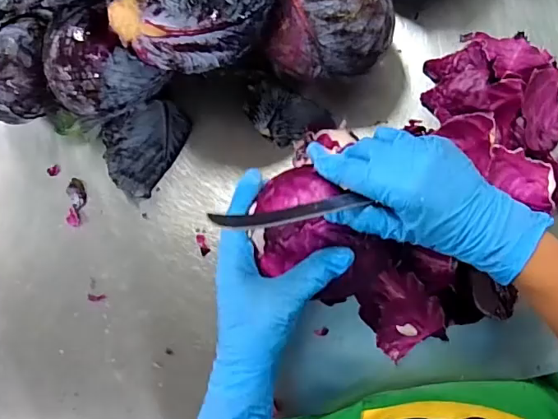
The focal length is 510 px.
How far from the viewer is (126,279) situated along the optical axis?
51.8 centimetres

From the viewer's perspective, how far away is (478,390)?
1.353 feet

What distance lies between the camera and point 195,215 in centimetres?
51.0

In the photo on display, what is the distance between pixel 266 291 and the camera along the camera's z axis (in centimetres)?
35.9

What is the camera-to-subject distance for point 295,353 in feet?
2.047

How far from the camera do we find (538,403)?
15.86 inches

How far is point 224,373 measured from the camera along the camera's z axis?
35.5cm

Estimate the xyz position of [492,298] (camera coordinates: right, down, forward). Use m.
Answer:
(0.197, 0.082, 0.435)

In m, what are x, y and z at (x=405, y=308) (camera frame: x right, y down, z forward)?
(0.116, 0.091, 0.452)

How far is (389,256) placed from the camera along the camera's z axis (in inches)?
17.38

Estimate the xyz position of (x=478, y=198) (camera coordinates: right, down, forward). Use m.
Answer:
(0.135, -0.008, 0.327)

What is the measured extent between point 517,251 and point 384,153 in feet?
0.373

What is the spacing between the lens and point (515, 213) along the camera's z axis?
0.328 meters
